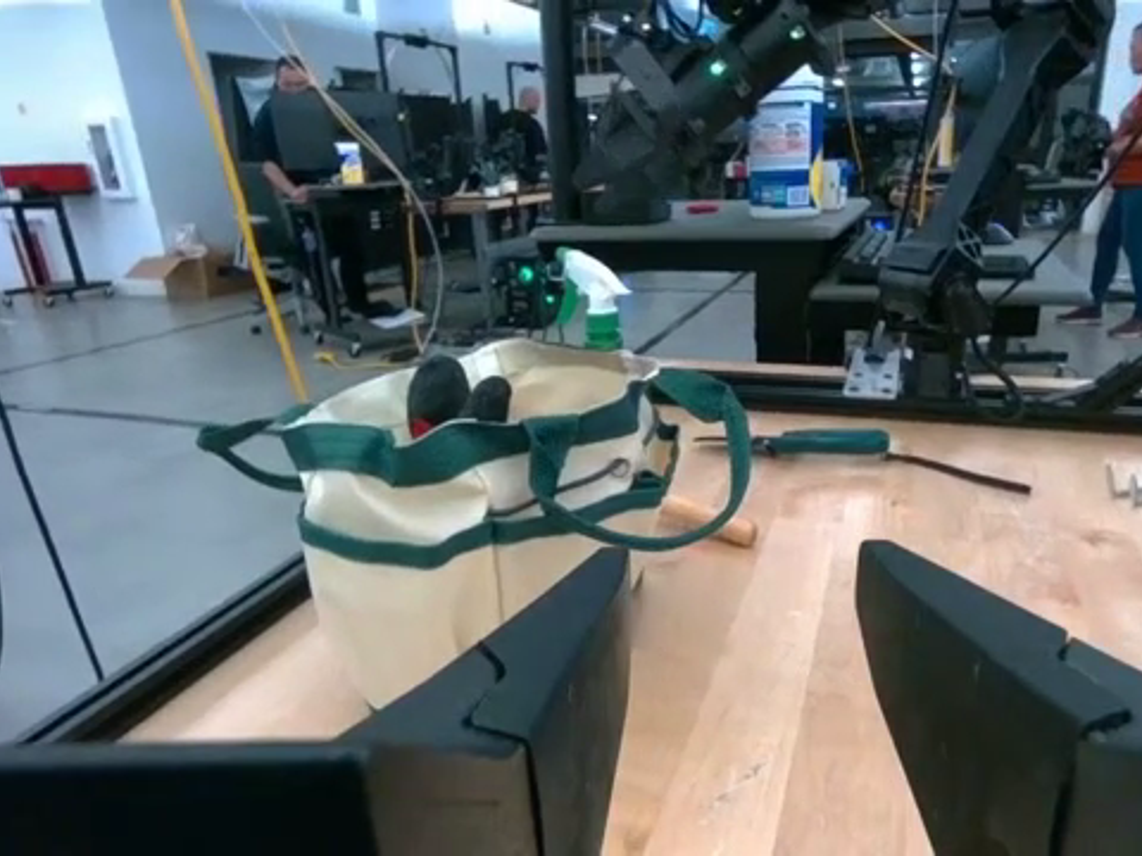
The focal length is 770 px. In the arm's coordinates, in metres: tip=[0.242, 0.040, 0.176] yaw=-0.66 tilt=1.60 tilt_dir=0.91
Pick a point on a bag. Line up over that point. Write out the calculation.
Bag: pixel (453, 519)
Spot straight below the gripper: below the picture
Offset right in the picture ≈ -0.102 m
Offset up in the picture ≈ 0.195 m
Picture right, in the arm's axes = (cos(yaw), sin(yaw)) = (cos(-0.66), sin(-0.66)) = (0.790, -0.613)
Picture up, in the arm's axes = (-sin(yaw), cos(yaw)) = (0.613, 0.790)
Move = offset right × picture right + offset up × picture up = -0.102 × (0.790, -0.613) + 0.195 × (0.613, 0.790) = (0.039, 0.217) m
Target = tip + move = (0.242, 0.040) + (0.039, 0.217) = (0.281, 0.257) m
Distance to move = √(0.039² + 0.217²) = 0.220 m
Lined up to begin with (within 0.02 m)? 0.220 ≥ 0.02, so no
